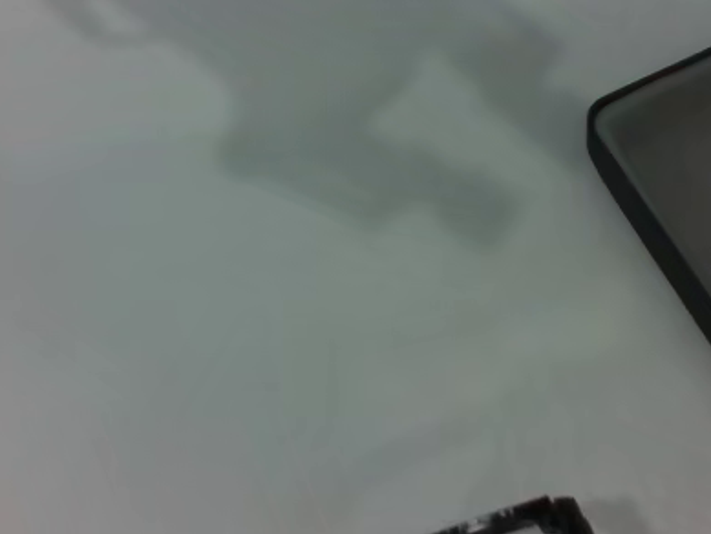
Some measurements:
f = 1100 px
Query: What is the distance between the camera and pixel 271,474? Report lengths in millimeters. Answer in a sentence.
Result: The depth of pixel 271,474 is 243 mm.
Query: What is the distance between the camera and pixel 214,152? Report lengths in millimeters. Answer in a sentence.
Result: The depth of pixel 214,152 is 281 mm.
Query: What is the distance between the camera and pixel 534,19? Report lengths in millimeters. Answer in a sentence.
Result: The depth of pixel 534,19 is 282 mm.
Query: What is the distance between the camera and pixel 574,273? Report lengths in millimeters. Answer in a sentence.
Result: The depth of pixel 574,273 is 253 mm.
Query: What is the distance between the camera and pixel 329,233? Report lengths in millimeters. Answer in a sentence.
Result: The depth of pixel 329,233 is 266 mm.
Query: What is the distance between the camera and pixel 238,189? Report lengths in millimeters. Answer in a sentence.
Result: The depth of pixel 238,189 is 275 mm.
